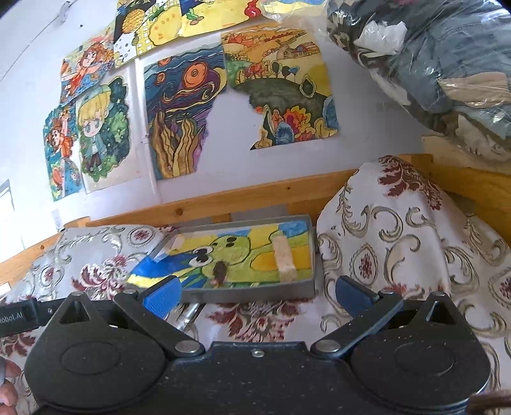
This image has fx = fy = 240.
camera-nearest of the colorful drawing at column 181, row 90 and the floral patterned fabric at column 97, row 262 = the floral patterned fabric
